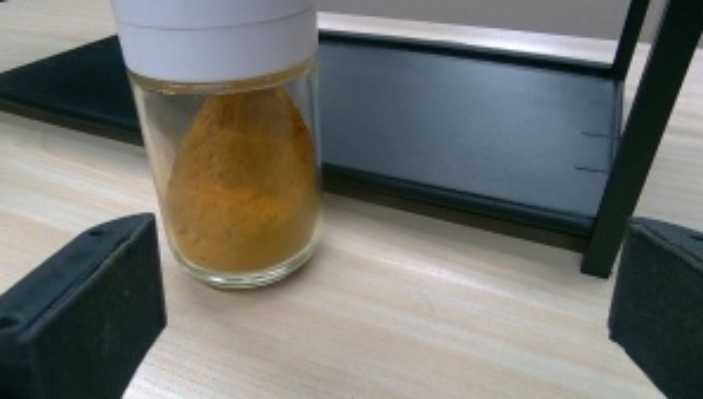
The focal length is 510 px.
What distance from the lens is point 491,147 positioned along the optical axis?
0.340 meters

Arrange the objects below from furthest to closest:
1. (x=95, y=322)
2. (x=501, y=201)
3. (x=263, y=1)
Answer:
1. (x=501, y=201)
2. (x=263, y=1)
3. (x=95, y=322)

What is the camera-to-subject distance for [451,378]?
202 millimetres

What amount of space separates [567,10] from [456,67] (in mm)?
1118

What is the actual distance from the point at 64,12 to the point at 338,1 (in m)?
1.107

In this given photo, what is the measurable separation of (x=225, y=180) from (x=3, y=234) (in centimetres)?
15.5

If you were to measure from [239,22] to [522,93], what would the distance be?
302 millimetres

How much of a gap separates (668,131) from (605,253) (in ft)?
0.694

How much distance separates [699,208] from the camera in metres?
0.309

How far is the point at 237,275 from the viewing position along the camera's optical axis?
0.761ft

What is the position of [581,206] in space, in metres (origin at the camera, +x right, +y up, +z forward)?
(0.125, -0.004, 0.282)

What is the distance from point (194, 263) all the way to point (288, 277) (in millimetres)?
46

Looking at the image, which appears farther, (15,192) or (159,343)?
(15,192)

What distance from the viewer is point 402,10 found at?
1.592m

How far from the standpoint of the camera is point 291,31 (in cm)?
19.1

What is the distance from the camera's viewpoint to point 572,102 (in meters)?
0.406

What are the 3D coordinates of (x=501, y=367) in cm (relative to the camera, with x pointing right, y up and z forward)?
(6.0, -6.7, 20.7)

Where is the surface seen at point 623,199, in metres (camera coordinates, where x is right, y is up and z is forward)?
(0.122, 0.000, 0.232)

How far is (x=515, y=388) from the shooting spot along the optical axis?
199 mm

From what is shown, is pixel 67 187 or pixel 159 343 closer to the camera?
pixel 159 343

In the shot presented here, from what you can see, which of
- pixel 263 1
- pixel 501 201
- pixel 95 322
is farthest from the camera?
pixel 501 201

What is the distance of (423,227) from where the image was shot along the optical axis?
285mm

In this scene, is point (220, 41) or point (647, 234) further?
point (220, 41)
